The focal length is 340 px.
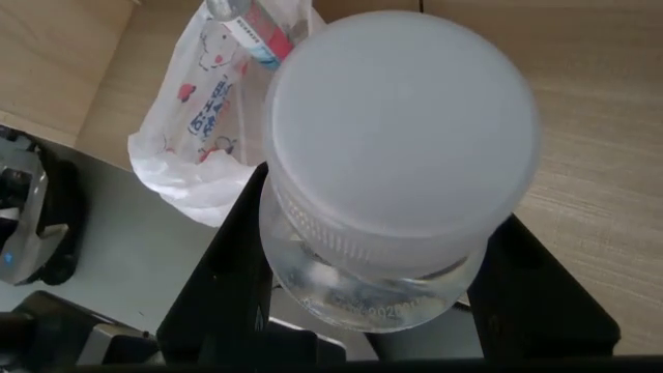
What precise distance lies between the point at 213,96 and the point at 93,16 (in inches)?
15.00

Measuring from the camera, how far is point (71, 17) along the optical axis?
2.072ft

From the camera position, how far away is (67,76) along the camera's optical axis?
65.2cm

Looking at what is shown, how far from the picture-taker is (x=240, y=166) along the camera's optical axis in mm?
357

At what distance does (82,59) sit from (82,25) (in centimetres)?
6.3

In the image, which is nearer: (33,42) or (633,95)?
(633,95)

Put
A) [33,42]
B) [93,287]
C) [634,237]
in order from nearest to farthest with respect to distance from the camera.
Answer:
[634,237] < [33,42] < [93,287]

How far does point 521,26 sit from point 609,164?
0.642ft

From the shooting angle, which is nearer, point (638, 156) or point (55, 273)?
point (638, 156)

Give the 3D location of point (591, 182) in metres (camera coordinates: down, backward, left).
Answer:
(-0.002, -0.351, -0.270)

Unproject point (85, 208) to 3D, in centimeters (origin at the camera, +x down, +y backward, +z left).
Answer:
(12.3, -169.5, 124.2)

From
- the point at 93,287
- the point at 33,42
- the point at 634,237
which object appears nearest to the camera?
the point at 634,237

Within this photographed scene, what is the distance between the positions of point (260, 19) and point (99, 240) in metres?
1.646

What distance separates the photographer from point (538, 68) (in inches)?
15.72

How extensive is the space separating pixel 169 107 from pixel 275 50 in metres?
0.160

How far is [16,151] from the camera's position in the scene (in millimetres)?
1506

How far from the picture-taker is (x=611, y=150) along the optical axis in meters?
0.352

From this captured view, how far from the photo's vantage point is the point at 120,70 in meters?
0.683

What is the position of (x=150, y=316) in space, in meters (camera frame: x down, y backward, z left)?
(0.554, -1.409, 0.758)

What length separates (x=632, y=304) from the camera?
315 millimetres

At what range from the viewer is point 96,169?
171.8cm

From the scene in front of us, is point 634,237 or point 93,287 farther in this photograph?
point 93,287

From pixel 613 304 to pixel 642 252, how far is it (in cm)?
5.7
